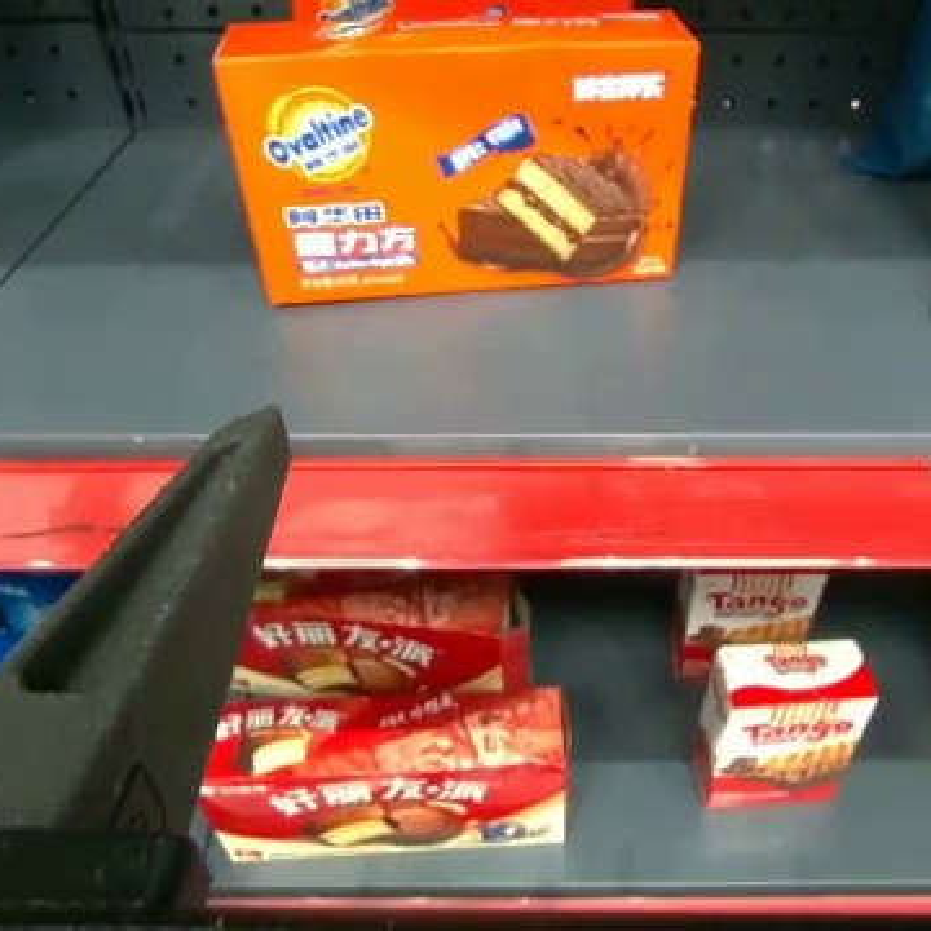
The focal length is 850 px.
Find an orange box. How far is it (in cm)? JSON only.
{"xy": [461, 151], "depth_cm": 33.7}
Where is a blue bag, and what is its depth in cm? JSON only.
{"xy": [927, 140], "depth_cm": 45.0}
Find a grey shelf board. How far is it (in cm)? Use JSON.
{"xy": [782, 353], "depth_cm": 35.1}
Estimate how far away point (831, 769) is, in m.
0.610
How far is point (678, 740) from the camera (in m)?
0.670
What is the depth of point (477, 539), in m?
0.305
